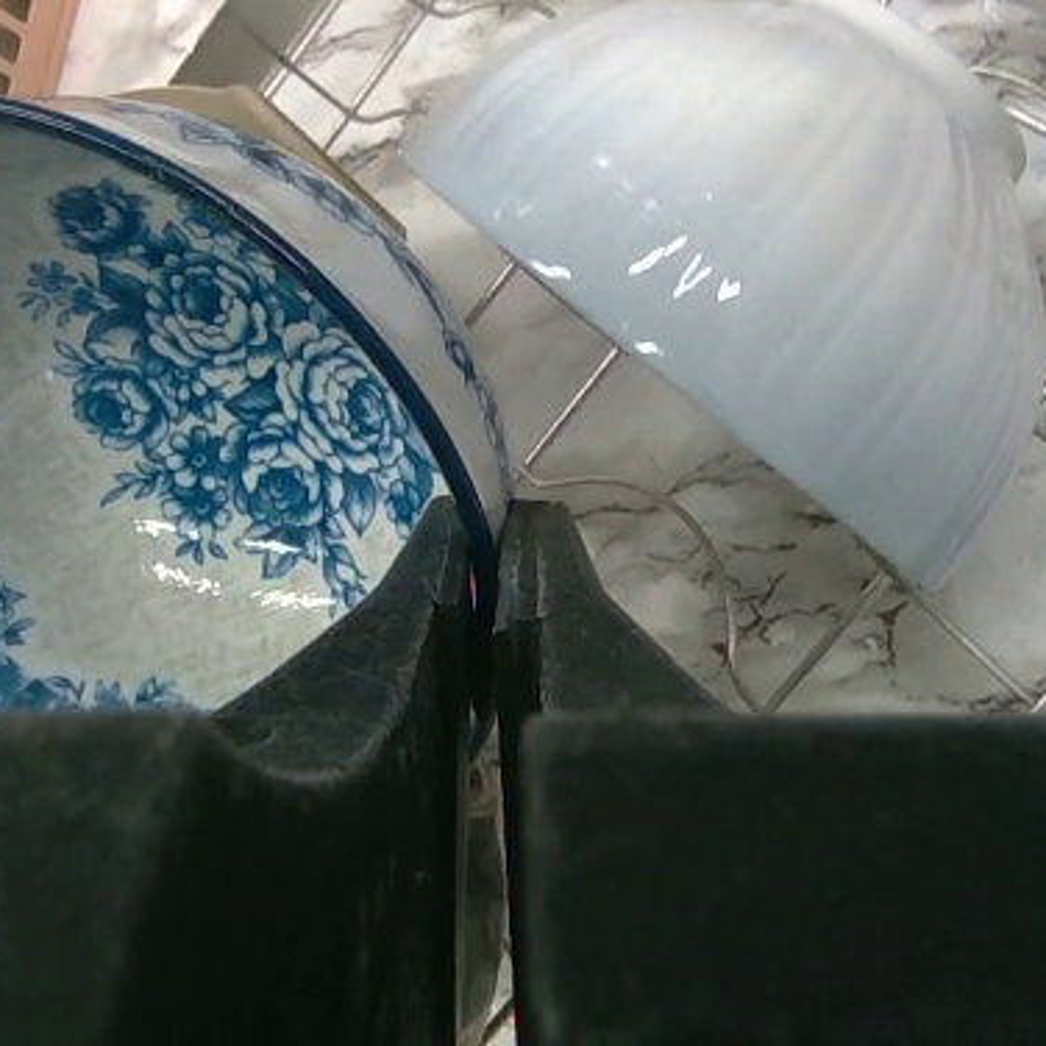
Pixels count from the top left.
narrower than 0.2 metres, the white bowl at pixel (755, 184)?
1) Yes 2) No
1) Yes
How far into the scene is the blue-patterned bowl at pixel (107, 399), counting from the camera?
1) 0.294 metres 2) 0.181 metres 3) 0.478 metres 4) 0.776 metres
2) 0.181 metres
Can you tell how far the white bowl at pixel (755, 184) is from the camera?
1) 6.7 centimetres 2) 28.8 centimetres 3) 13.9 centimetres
3) 13.9 centimetres
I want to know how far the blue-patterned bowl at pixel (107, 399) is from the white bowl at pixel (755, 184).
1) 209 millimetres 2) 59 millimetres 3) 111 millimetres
3) 111 millimetres
